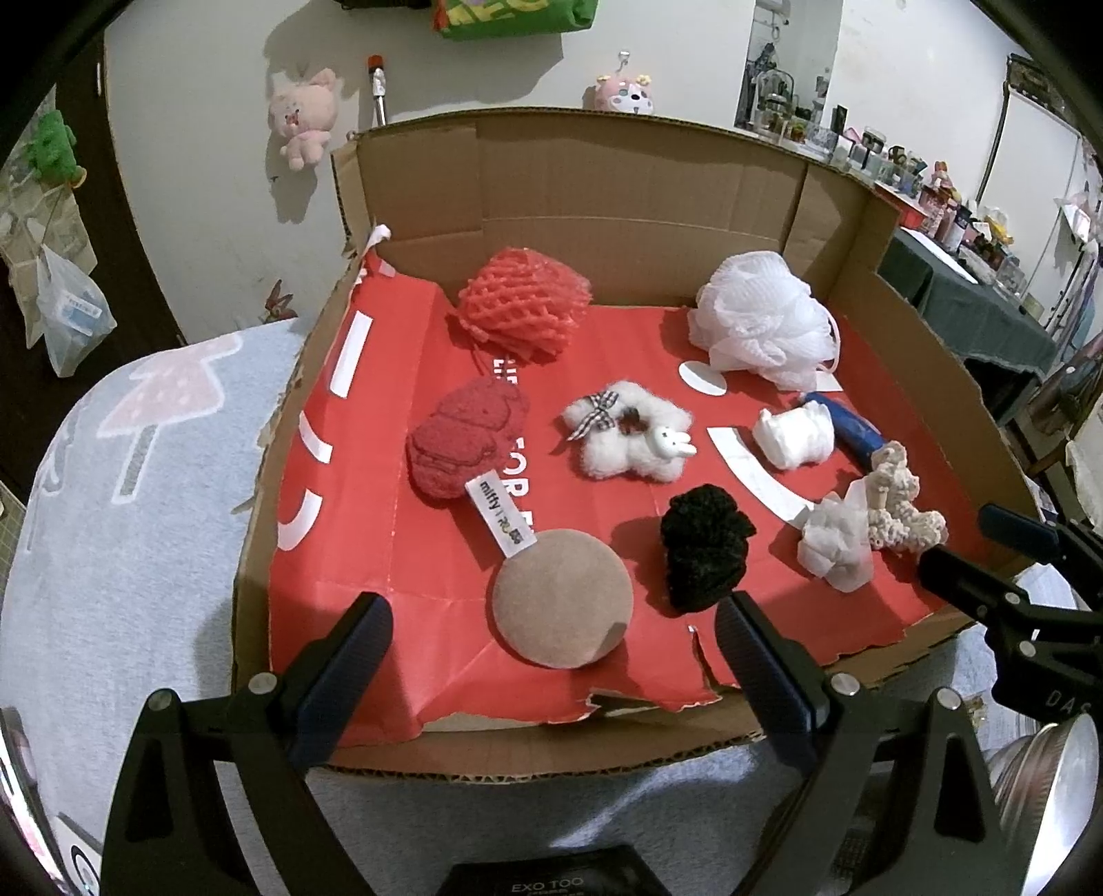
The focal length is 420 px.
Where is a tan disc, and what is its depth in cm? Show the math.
Pixel: (562, 595)
Endpoints: (521, 552), (607, 654)
Span in the image = √((607 - 521)² + (654 - 552)²) = 133 px
Physical span ≈ 4.9 cm
Depth = focal length × physical span / span in the image = 420 × 4.9 / 133 = 15.5 cm
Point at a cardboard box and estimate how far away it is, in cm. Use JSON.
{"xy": [622, 172], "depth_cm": 19.7}
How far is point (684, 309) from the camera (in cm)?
28.1
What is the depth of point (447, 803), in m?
0.11
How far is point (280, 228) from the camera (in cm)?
82.2
